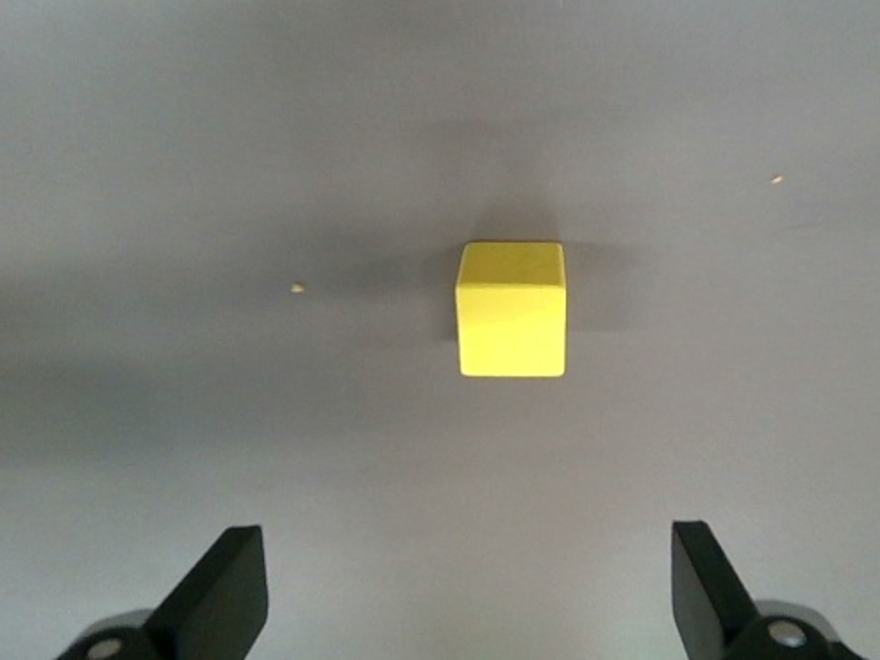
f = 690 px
offset from gripper axis to the block at (513,313) (millimeters; count right and up as positive) ... [+11, +29]
approach-axis distance from the jaw tips to the block at (513,313) (millimeters) ... 155
